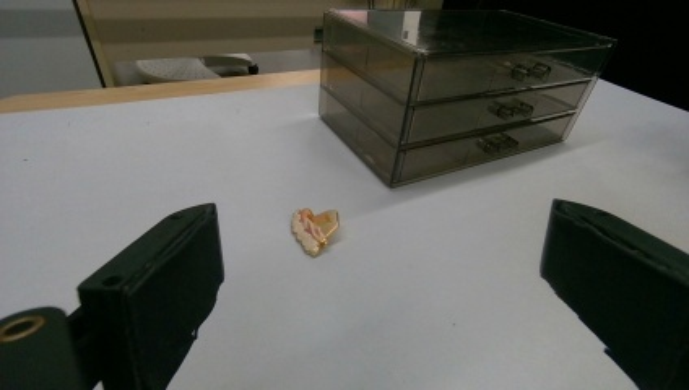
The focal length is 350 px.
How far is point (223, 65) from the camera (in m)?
1.944
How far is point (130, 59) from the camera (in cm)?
122.0
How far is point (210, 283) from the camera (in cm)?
8.3
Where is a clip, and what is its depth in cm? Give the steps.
Location: (314, 228)
Opposite edges: (292, 231), (331, 233)
Apparent size = √((331 - 292)² + (233 - 231)²) = 39 px
True size ≈ 2.6 cm
Distance from the camera = focal length · true size / apparent size = 350 · 2.6 / 39 = 23.3 cm
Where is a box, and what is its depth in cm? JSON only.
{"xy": [455, 86], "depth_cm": 25.3}
